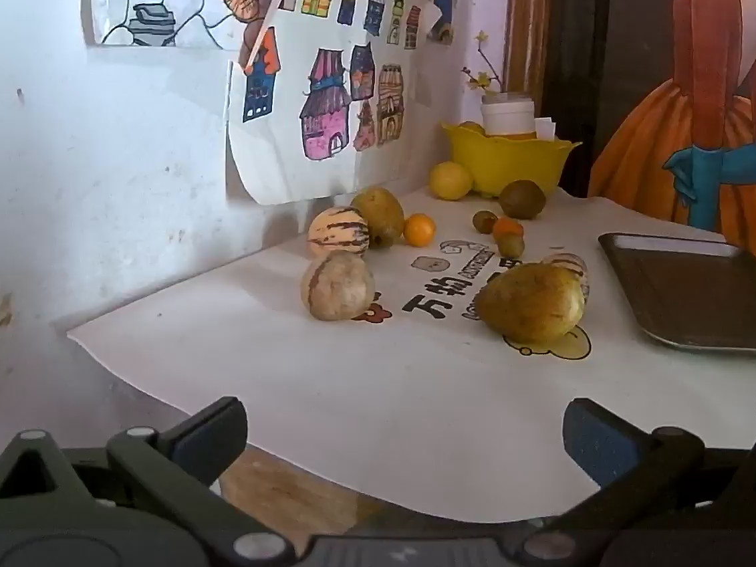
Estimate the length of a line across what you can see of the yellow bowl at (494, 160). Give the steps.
Real size ~ 16.8 cm
Opposite edges: (452, 157), (562, 173)
Size in the image = sqrt((562 - 452)**2 + (173 - 157)**2) = 111 px
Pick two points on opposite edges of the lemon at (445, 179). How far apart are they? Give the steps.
Real size ~ 6.3 cm
Opposite edges: (430, 174), (471, 188)
Size in the image = sqrt((471 - 430)**2 + (188 - 174)**2) = 43 px
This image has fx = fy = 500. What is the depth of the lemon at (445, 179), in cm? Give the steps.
Depth = focal length * real size / size in the image = 500 * 6.3 / 43 = 73.3 cm
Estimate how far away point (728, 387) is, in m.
0.274
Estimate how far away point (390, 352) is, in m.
0.295
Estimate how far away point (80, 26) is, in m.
0.215
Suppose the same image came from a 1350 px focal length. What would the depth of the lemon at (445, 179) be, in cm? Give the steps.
Depth = focal length * real size / size in the image = 1350 * 6.3 / 43 = 197.8 cm
